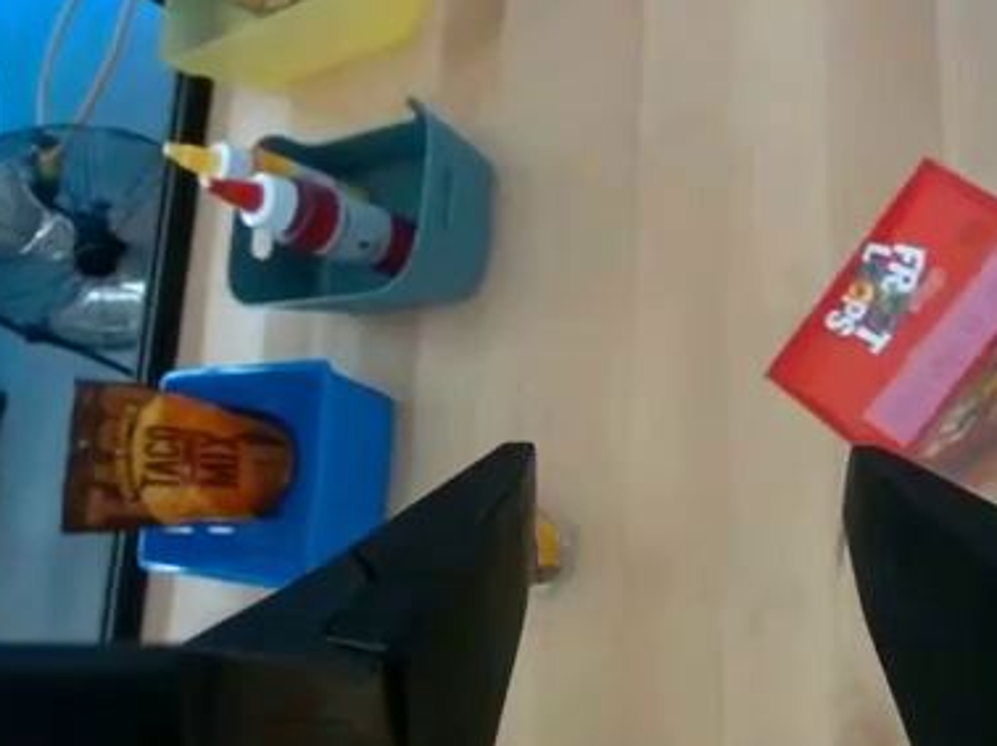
If your eyes travel up the frame, which of the brown Taco Mix packet at column 175, row 459 or the red squeeze bottle at column 323, row 222 is the final one they meet?
the red squeeze bottle
If the red squeeze bottle at column 323, row 222 were pushed to the left in the image, would it end up nearer the photo's centre?
no
As the wrist camera sees it, which direction, right or left, takes the gripper away from contact with the red squeeze bottle at column 323, row 222?
right
